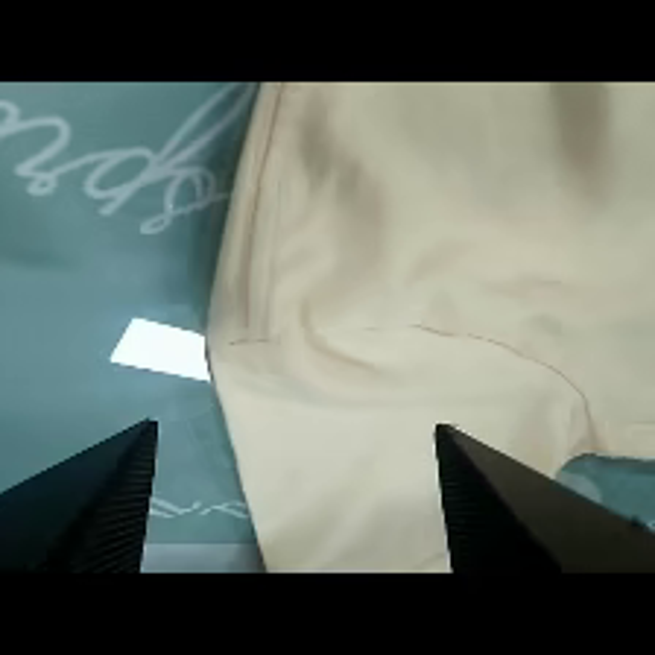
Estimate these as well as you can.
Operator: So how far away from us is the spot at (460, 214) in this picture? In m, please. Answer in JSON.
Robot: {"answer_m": 0.225}
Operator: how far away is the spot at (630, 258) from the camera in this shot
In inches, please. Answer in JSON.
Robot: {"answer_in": 11.0}
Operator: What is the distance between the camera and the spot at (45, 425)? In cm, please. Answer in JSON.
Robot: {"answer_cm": 21.0}
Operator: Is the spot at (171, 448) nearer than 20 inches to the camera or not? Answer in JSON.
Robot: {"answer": true}
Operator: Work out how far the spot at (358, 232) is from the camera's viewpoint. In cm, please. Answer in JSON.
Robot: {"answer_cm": 21.1}
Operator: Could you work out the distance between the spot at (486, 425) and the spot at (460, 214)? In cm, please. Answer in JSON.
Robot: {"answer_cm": 12.1}
